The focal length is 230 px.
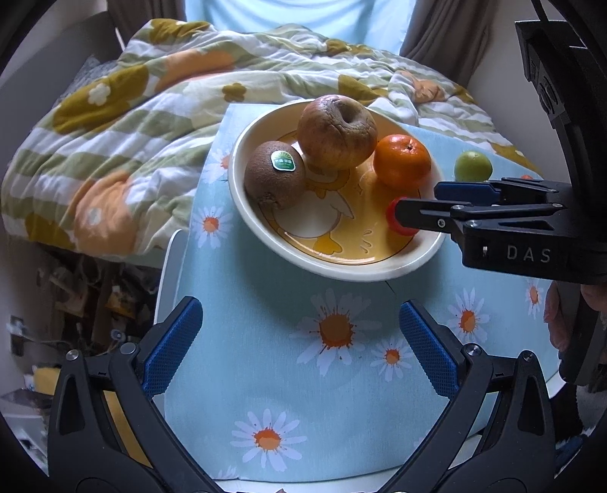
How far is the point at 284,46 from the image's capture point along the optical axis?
607 millimetres

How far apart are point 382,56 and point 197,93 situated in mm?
855

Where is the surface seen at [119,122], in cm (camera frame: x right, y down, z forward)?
(-48.8, -31.8, 40.7)

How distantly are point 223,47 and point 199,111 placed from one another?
279 mm

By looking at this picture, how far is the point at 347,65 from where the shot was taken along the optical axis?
707mm

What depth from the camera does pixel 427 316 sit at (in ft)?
0.295

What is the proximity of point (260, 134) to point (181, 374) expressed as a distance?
21.6 centimetres

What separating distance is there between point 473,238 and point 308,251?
11.9 centimetres

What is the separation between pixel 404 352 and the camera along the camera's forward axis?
0.161m

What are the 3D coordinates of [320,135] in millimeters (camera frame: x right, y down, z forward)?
(13, -85, 164)

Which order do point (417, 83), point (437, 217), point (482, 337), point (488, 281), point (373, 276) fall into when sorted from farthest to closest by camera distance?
point (417, 83)
point (488, 281)
point (482, 337)
point (373, 276)
point (437, 217)

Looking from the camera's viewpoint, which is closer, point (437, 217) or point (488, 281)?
point (437, 217)

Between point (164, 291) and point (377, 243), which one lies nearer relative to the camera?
point (164, 291)

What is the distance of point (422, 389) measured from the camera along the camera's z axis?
0.148 metres

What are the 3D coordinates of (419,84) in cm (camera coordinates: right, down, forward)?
(44.2, -60.2, 64.7)

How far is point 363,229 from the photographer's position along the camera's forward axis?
0.193 meters

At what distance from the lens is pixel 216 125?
49.3cm

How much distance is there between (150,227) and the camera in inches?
15.36

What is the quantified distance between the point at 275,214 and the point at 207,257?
65 mm

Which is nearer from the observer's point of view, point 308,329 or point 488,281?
point 308,329

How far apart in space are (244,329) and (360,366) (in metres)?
0.089

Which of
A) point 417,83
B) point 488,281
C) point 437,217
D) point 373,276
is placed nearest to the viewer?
point 437,217

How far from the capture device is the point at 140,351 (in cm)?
6.2
